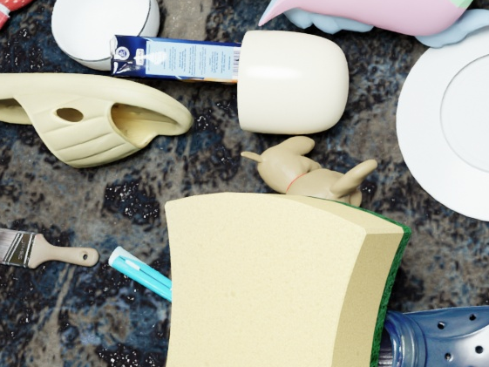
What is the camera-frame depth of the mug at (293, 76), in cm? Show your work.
Opposite edges: (236, 82), (349, 82)
True size across the line of sight ≈ 10.9 cm
Size in pixels = 349 - 236 = 113 px
Focal length ≈ 800 px
Depth = focal length · true size / size in pixels = 800 · 10.9 / 113 = 77.2 cm
